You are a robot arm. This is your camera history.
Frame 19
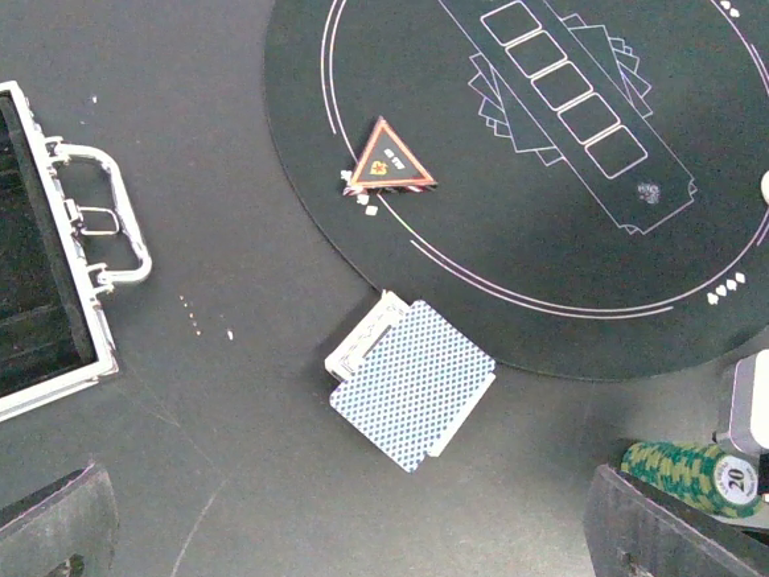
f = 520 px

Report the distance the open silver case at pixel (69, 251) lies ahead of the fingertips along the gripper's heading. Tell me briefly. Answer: Estimated 0.221 meters.
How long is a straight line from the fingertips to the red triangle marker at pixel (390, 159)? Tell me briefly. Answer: 0.319 meters, roughly.
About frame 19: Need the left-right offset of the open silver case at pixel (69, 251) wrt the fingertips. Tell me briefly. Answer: Just about 0.170 meters left.
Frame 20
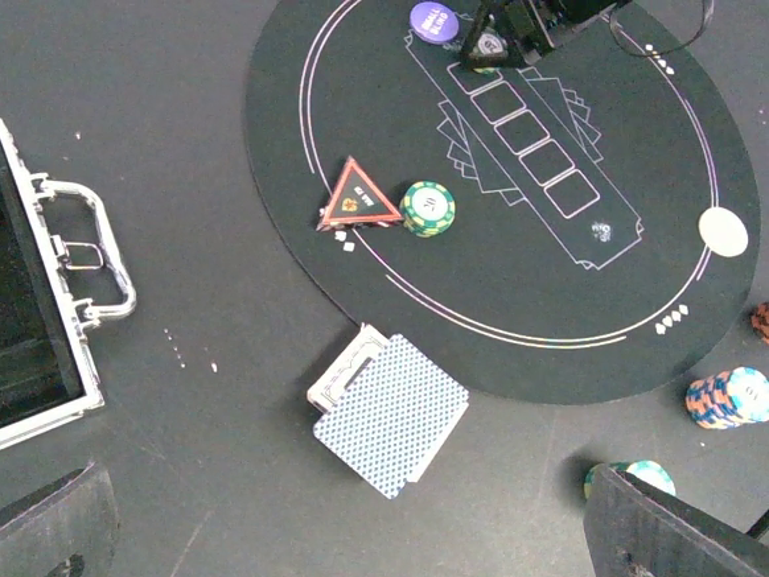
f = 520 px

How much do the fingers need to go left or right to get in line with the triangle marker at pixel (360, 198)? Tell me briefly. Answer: 0.004 meters right or so.
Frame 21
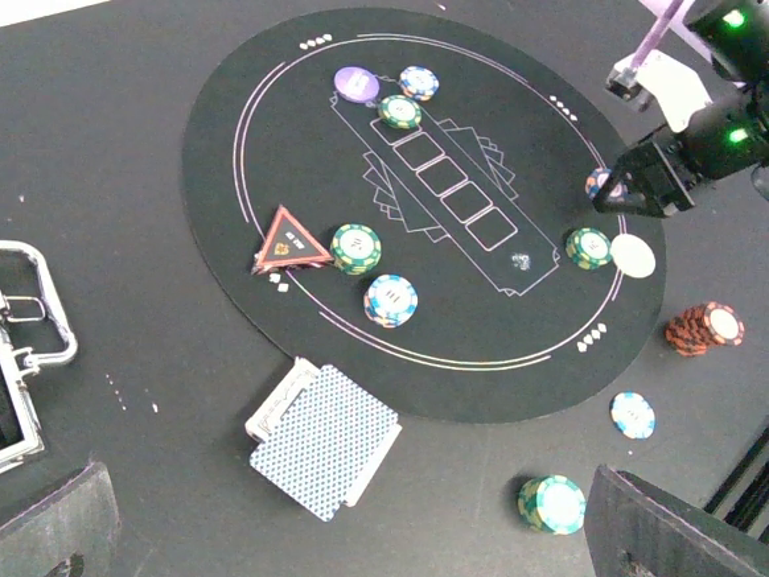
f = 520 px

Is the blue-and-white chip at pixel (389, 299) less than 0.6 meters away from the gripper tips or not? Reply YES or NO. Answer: YES
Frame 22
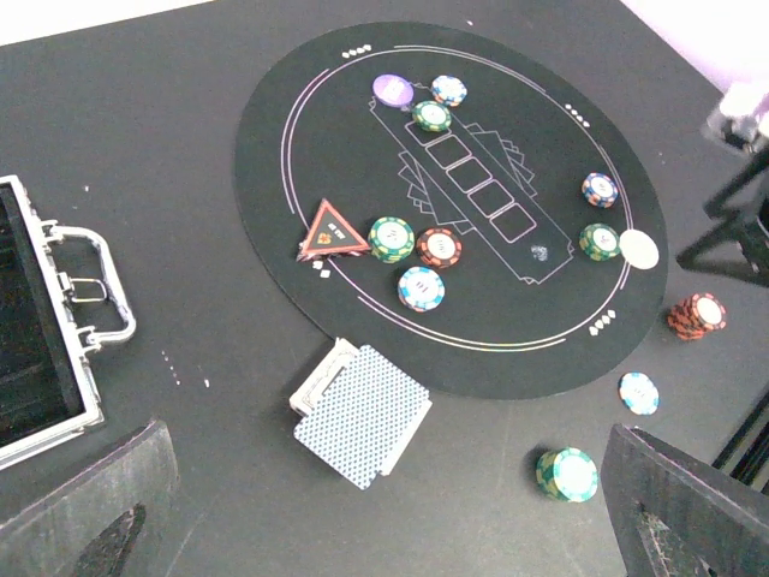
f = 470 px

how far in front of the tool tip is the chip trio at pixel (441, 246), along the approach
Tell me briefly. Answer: The chip trio at pixel (441, 246): 0.351 meters.
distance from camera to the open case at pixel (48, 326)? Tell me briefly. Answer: It's roughly 0.318 meters from the lens.
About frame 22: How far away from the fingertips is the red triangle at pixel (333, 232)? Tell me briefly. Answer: 0.346 meters in a straight line.
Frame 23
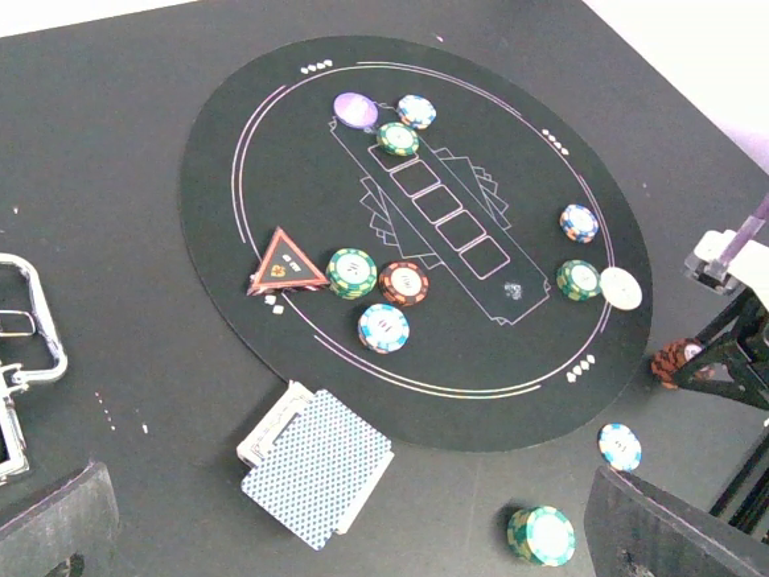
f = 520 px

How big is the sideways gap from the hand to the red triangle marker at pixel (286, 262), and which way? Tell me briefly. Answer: My estimate is 0.056 meters left.
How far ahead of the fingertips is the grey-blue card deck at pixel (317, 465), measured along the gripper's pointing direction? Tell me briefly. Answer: 0.192 meters ahead.
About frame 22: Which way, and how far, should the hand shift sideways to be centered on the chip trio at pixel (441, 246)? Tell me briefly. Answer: 0.047 meters right, roughly.
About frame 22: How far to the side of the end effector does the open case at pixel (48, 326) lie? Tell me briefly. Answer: Best guess: 0.234 meters left.
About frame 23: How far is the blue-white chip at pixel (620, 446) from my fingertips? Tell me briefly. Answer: Close to 0.426 meters.
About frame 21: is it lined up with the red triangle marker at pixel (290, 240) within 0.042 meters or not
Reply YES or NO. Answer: NO
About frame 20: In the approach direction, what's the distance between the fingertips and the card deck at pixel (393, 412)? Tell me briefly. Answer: 0.197 meters forward.
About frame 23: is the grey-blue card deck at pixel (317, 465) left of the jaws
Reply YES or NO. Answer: YES
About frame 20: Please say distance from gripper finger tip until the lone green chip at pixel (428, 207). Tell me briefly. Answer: The gap is 0.330 meters.
